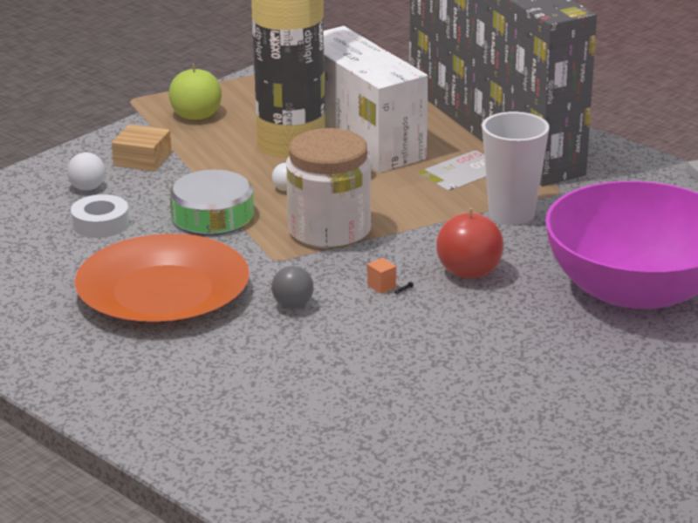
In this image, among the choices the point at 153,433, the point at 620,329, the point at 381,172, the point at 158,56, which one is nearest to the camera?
the point at 153,433

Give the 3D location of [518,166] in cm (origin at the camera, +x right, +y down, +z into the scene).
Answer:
(16.8, -9.4, 174.8)

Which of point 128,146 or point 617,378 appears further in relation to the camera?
point 128,146

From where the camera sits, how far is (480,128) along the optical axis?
1951 mm

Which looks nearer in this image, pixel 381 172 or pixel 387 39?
pixel 381 172

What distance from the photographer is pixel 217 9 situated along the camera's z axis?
15.786 feet

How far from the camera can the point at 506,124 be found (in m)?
1.789

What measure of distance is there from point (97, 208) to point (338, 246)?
258 mm

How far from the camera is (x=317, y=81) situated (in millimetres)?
1896

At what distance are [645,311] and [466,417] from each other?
0.245m

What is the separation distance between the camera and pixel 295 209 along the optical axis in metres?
1.737

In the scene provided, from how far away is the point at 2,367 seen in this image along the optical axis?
156.6 cm

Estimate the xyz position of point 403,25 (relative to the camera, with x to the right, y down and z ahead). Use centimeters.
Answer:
(14.5, -62.9, 469.7)

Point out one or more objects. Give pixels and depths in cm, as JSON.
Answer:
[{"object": "plate", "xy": [161, 277], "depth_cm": 169.4}, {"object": "card", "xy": [456, 171], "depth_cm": 189.1}]

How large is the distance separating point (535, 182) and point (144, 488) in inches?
22.08

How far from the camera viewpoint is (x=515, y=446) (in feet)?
4.774

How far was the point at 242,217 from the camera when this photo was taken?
1776mm

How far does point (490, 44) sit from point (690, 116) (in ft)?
7.865
